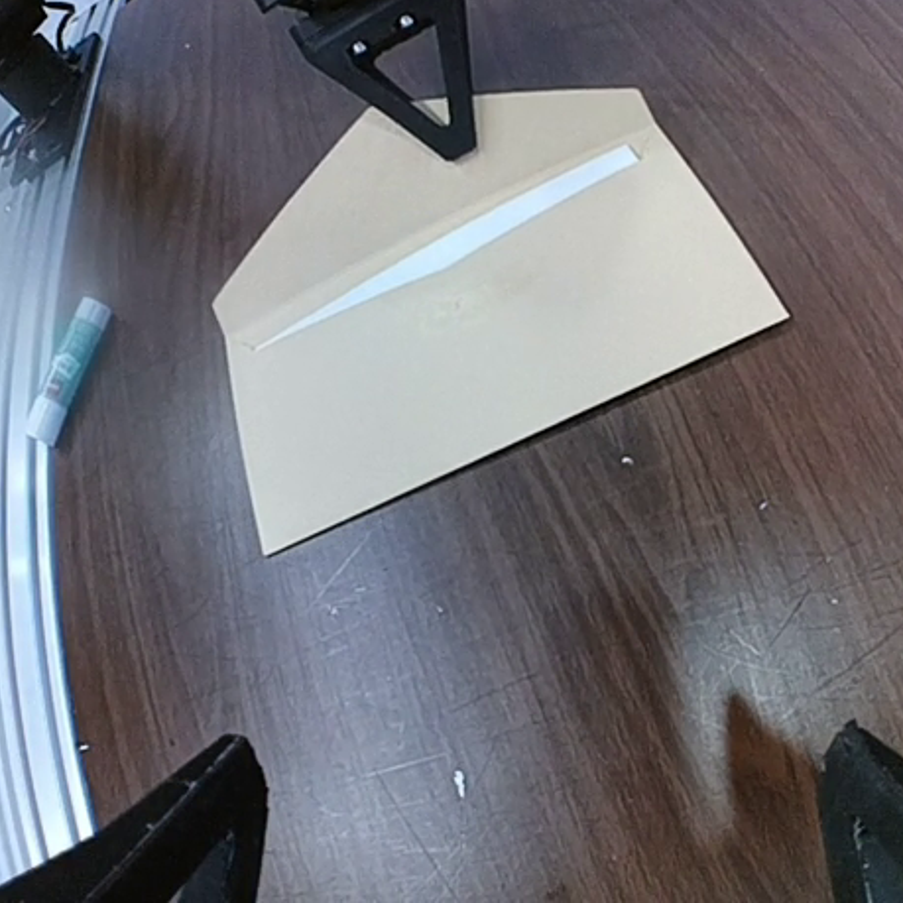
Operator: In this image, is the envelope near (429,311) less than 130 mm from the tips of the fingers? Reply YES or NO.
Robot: NO
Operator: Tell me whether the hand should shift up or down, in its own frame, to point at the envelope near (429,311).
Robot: up
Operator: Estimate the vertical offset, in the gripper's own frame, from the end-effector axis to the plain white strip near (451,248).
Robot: 45 mm up
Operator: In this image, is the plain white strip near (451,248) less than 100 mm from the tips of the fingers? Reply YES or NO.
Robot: NO
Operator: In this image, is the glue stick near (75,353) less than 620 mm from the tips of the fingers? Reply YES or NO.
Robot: YES
